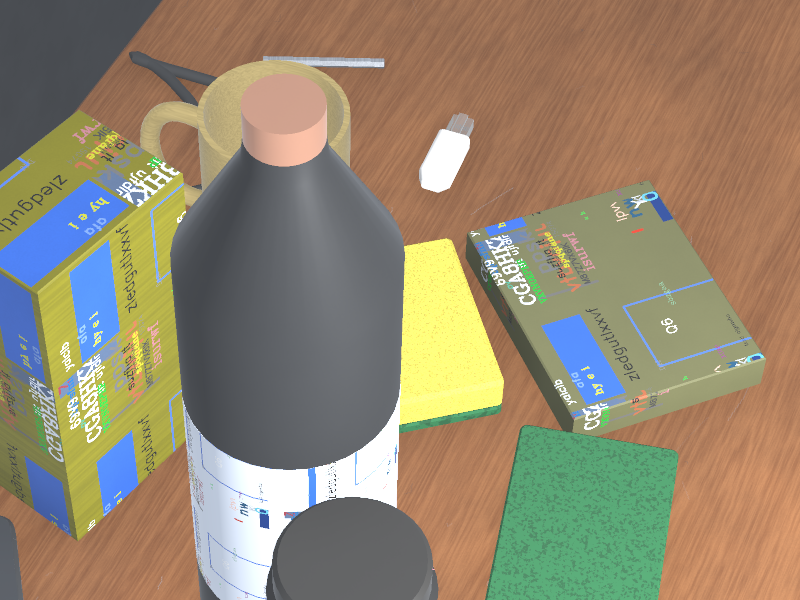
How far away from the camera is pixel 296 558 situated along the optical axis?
0.831 m

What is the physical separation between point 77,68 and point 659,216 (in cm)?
98.4

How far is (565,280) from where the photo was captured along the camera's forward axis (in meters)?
1.090

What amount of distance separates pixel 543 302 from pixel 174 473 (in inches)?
7.93

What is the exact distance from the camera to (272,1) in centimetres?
125.0

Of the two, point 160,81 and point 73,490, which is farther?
point 160,81

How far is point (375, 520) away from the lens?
843 mm

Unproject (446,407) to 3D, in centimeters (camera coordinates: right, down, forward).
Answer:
(2.2, 5.2, 104.5)

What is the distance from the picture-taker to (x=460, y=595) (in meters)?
0.993

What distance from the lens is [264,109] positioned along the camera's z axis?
0.754 metres

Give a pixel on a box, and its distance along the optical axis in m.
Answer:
[87,322], 0.915 m

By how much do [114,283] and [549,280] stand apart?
0.261 metres

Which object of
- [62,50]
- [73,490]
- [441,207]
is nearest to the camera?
[73,490]

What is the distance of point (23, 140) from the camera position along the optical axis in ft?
6.347

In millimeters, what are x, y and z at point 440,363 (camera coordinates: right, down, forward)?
(20, 31, 1048)

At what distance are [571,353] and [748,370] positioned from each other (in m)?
0.087

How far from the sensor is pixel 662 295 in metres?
1.085

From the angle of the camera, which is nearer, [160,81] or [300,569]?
[300,569]
